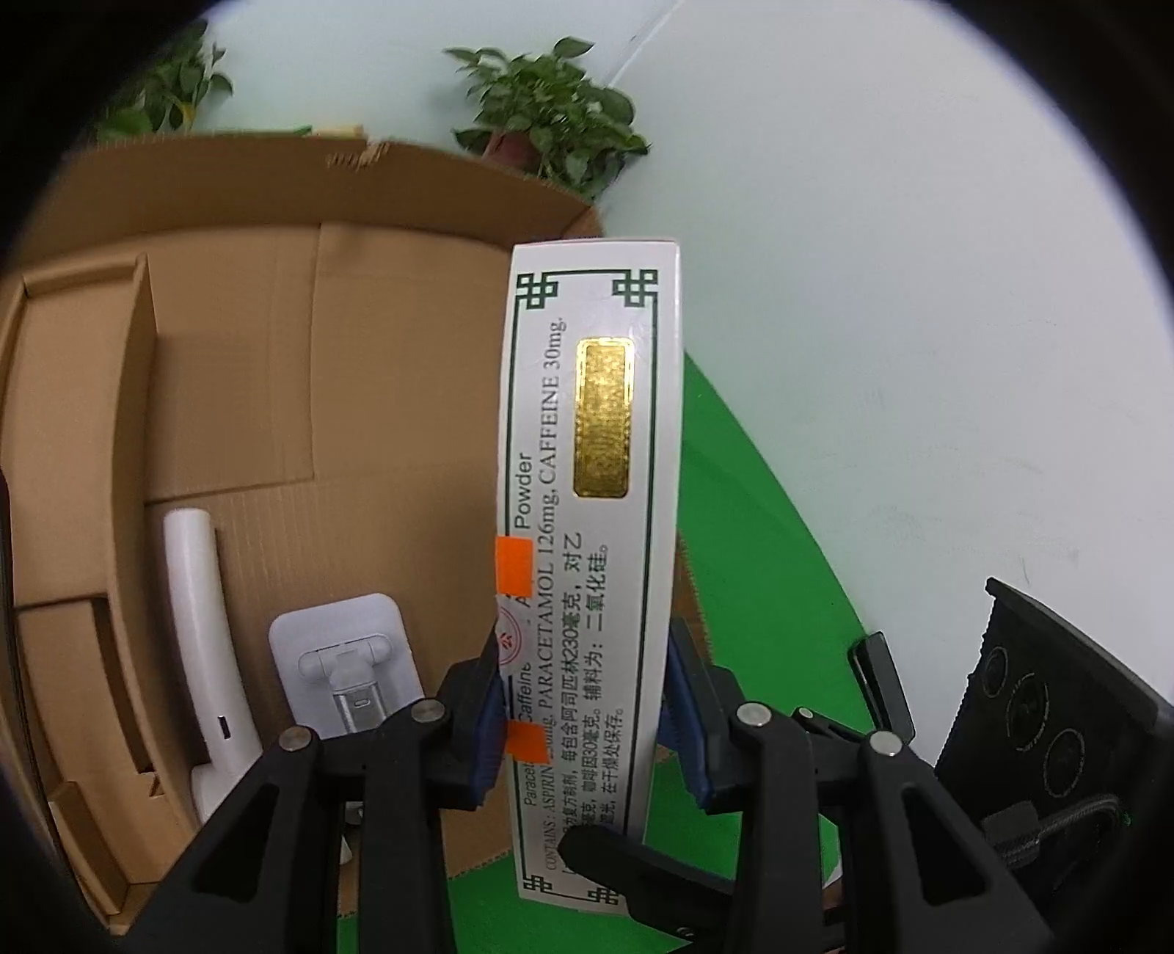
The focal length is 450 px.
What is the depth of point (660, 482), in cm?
8.5
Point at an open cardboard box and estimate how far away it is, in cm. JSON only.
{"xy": [243, 353], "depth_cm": 18.2}
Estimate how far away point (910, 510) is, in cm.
45.6
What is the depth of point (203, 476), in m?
0.162
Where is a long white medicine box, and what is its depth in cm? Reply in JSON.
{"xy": [588, 456], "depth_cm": 8.7}
